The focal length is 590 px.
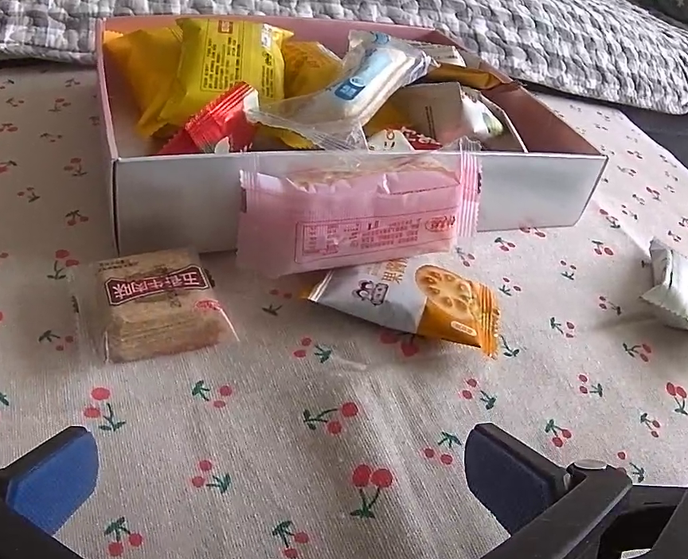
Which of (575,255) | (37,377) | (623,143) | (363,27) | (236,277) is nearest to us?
(37,377)

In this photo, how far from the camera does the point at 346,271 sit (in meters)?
0.233

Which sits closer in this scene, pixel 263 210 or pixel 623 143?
pixel 263 210

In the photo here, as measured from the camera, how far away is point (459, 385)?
21.2 centimetres

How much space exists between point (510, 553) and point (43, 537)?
64 millimetres

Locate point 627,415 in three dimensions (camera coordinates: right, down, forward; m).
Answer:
(0.116, 0.054, 0.218)

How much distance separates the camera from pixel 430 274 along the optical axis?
236 millimetres

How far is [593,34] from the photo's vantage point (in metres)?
0.532

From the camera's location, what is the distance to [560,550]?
72 millimetres

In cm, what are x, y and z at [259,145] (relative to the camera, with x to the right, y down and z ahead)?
(-3.6, -5.8, 25.1)

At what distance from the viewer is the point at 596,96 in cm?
52.0

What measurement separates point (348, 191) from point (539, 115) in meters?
0.187

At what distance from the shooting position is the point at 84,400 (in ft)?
0.599

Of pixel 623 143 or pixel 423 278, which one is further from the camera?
pixel 623 143

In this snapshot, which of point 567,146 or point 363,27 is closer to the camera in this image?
point 567,146

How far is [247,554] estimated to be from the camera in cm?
15.5

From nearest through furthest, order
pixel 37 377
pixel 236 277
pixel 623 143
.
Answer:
pixel 37 377 → pixel 236 277 → pixel 623 143

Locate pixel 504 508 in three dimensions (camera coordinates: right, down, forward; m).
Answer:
(0.034, 0.047, 0.113)

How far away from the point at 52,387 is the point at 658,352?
25.8 centimetres

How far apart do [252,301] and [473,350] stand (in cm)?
8.8

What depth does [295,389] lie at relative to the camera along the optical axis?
202mm

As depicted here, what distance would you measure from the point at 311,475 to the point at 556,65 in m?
0.457

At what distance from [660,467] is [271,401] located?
0.496 ft
